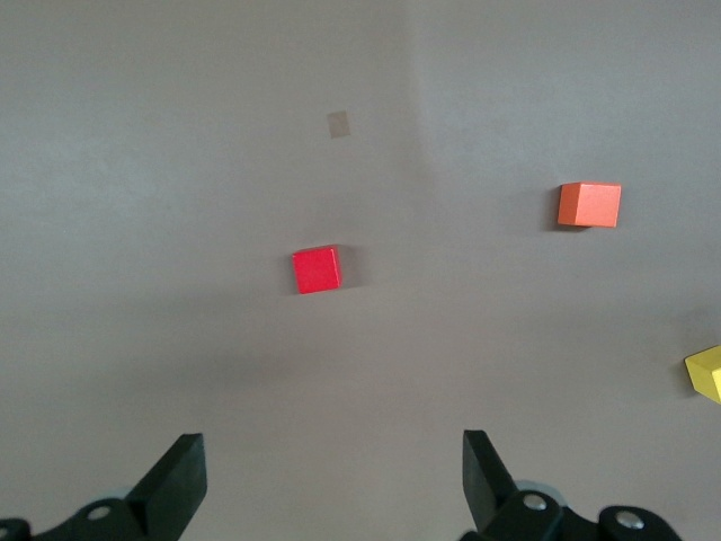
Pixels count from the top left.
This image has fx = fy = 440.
1. depth from camera for the spot at pixel (347, 347)
About 57.4cm from the camera.
2. depth from camera for the spot at pixel (418, 200)
About 54.1cm from the camera.
3. depth from camera for the spot at pixel (319, 250)
About 52.1cm from the camera.
4. depth from camera for the spot at pixel (17, 444)
About 59.7cm from the camera.
5. depth from camera for the spot at pixel (349, 362)
About 57.7cm from the camera.
